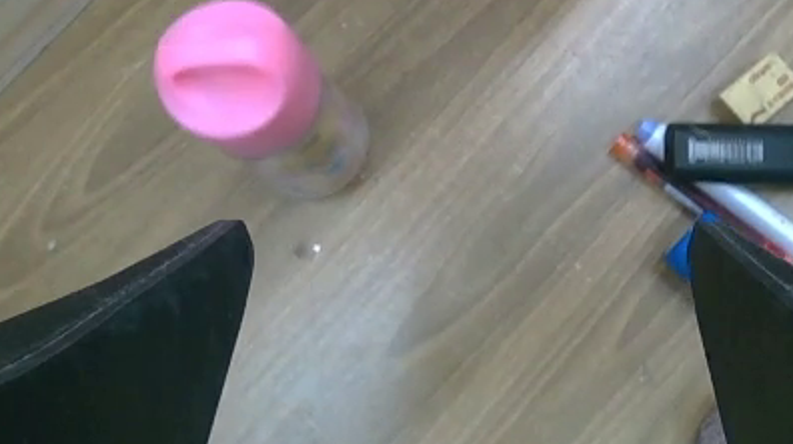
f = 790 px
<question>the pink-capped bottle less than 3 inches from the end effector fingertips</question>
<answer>no</answer>
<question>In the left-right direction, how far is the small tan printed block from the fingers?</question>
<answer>5 inches right</answer>
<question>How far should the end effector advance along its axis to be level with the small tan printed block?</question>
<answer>about 6 inches</answer>
